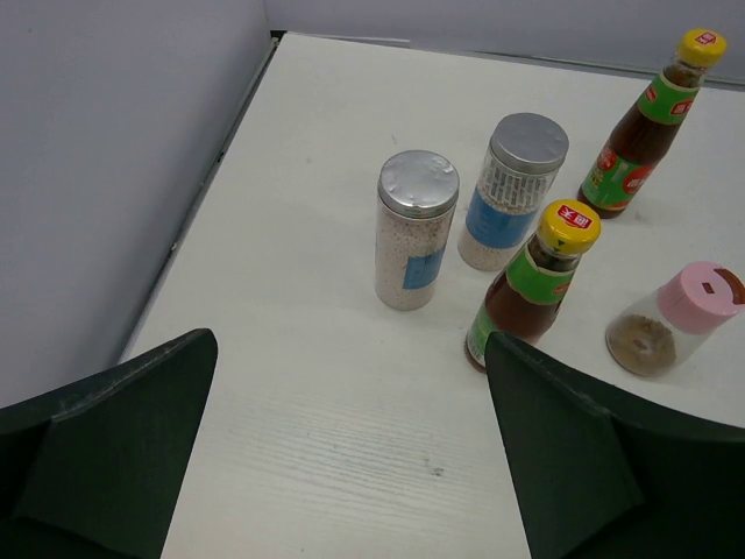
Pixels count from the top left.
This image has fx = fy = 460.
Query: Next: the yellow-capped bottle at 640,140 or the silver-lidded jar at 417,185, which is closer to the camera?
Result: Looks like the silver-lidded jar.
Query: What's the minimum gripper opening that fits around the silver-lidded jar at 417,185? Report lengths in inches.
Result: About 2.1 in across.
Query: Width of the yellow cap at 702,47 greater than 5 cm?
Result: No
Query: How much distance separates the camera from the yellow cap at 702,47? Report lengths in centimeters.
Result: Roughly 34.0 cm from the viewpoint.
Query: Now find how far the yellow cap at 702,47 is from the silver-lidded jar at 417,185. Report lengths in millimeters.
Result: It's about 247 mm.
